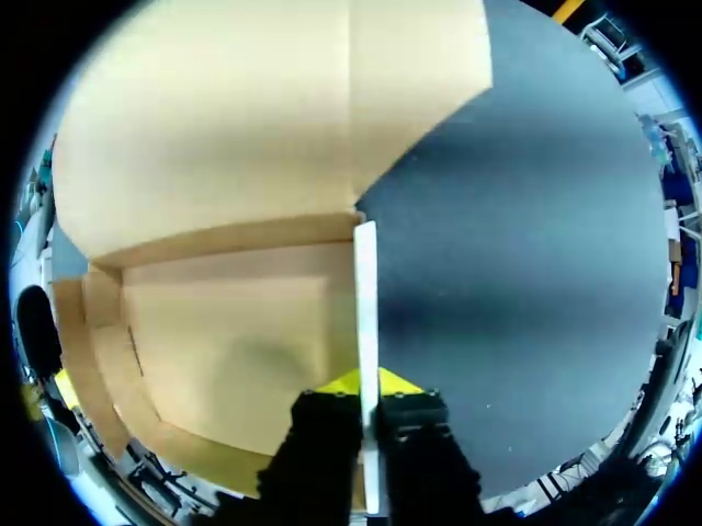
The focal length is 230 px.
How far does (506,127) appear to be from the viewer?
0.096 metres

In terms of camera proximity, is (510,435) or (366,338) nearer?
(366,338)

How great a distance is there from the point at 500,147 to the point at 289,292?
138 millimetres

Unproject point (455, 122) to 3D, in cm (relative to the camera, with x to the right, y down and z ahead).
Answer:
(4.9, -8.6, 9.6)

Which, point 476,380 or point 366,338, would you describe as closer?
point 366,338

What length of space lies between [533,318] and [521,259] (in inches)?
1.42

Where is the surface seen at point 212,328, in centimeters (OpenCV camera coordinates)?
(-8.5, 2.6, 10.5)

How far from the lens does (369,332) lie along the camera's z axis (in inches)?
2.75

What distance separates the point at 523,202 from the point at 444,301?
0.073 m

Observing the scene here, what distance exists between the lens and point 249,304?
103mm

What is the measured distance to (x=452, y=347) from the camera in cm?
10.7

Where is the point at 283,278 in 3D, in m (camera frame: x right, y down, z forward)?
(-0.039, -0.001, 0.102)

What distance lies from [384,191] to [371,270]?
0.050 meters

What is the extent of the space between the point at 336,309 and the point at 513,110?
165mm

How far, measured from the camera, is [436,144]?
0.098 m

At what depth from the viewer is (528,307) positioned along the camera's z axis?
10.5 cm

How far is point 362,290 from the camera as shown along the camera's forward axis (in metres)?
0.069

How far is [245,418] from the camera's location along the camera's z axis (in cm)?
11.0

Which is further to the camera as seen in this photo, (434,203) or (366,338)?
(434,203)

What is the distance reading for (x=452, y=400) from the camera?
11.1 cm

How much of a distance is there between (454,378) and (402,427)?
6.3 centimetres
